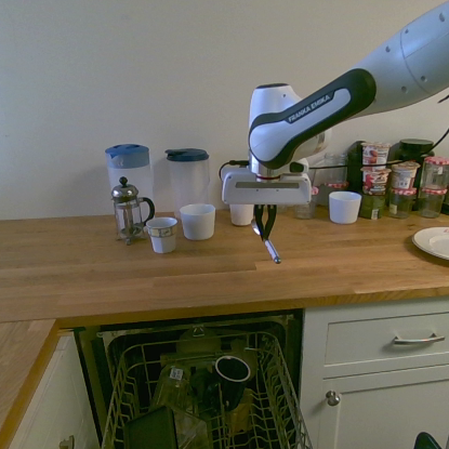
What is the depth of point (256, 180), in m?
0.959
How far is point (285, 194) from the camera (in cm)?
98.2
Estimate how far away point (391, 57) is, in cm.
64.8
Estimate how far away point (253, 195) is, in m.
0.980
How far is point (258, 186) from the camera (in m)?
0.973
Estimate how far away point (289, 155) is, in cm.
77.7
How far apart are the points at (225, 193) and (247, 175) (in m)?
0.063
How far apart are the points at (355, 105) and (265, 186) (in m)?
0.334
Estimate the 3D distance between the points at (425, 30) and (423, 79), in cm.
6.3
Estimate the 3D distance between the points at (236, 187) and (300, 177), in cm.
14.3
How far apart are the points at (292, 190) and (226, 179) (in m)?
0.151
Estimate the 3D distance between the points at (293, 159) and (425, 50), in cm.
28.4
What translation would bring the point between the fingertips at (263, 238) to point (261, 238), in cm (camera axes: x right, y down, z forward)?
-0.6, 0.1, -1.2
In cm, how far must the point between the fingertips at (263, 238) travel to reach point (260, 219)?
5.9
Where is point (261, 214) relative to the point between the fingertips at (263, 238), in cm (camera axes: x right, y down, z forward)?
-0.6, -5.3, -4.5
